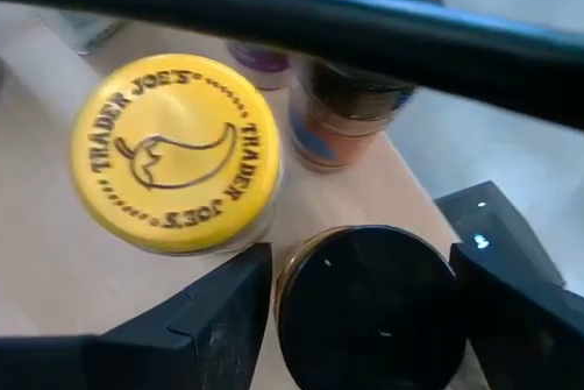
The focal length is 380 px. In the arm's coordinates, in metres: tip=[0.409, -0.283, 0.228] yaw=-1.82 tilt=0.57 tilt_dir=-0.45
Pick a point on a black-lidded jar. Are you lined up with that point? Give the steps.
Black-lidded jar: pixel (369, 311)
Spot straight below the gripper: (362, 258)
Offset right in the picture ≈ -0.004 m
Offset up in the picture ≈ -0.012 m
Picture right, in the arm's axes = (cos(yaw), sin(yaw)) = (cos(-1.82), sin(-1.82)) = (-0.247, -0.969)
Picture up, in the arm's axes = (-sin(yaw), cos(yaw)) = (0.969, -0.247)
Move = offset right · picture right + offset up · picture up = -0.004 · (-0.247, -0.969) + (-0.012) · (0.969, -0.247) = (-0.011, 0.007) m
Target = tip + move = (0.409, -0.283) + (-0.011, 0.007) = (0.398, -0.276) m
Distance to move = √((-0.011)² + 0.007²) = 0.013 m
Lined up (within 0.02 m)? 0.013 < 0.02, so yes
